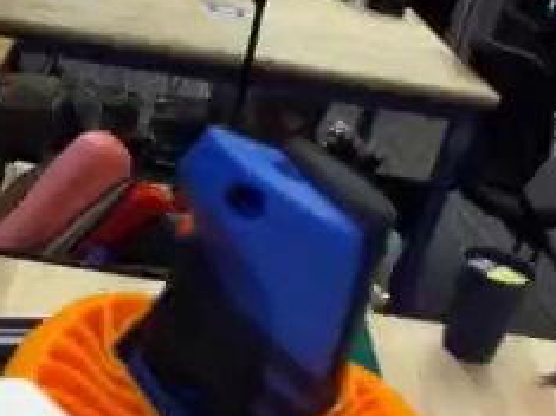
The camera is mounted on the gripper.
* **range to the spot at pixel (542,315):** 2778 millimeters
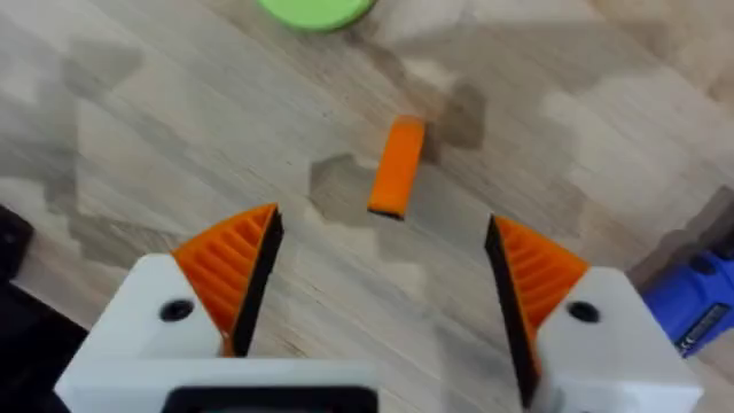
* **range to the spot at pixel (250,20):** 284 millimeters
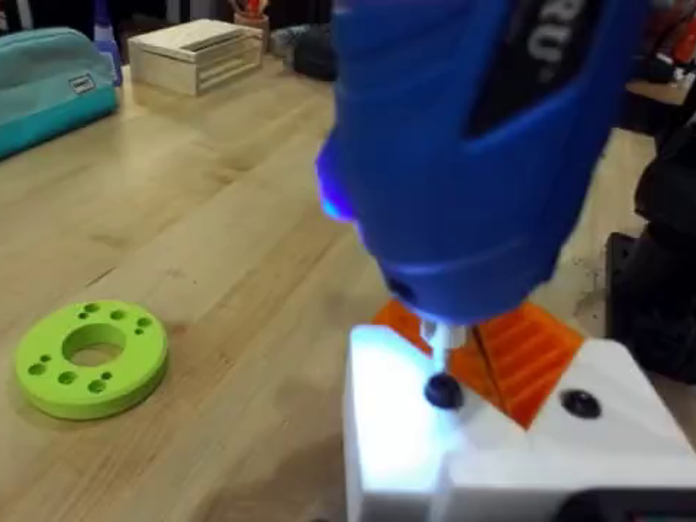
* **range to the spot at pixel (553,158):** 101 millimeters
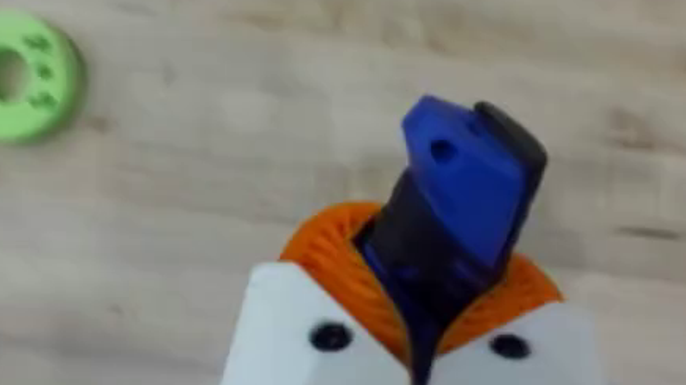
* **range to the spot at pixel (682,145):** 402 millimeters
